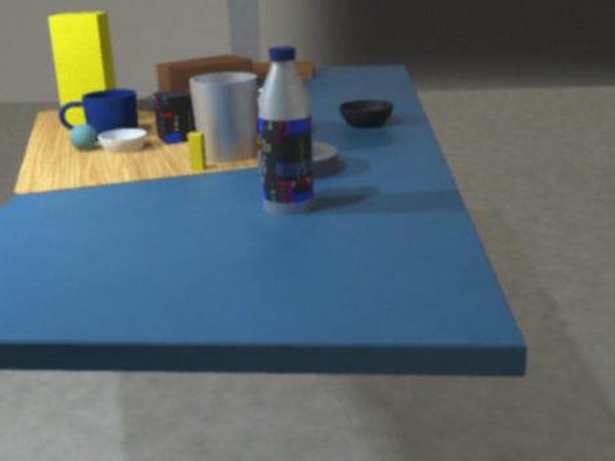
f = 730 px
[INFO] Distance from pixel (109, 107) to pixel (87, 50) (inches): 6
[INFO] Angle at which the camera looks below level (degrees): 21
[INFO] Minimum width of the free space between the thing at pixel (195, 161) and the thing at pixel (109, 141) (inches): 6
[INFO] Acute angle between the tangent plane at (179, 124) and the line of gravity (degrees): 0
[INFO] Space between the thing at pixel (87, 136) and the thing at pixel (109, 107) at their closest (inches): 1
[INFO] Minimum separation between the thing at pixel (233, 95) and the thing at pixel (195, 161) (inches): 1
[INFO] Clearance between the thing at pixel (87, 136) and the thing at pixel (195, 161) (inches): 8
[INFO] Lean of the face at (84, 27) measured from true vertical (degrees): 0
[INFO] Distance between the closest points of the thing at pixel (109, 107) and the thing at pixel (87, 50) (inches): 1
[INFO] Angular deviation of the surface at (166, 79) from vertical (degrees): 0
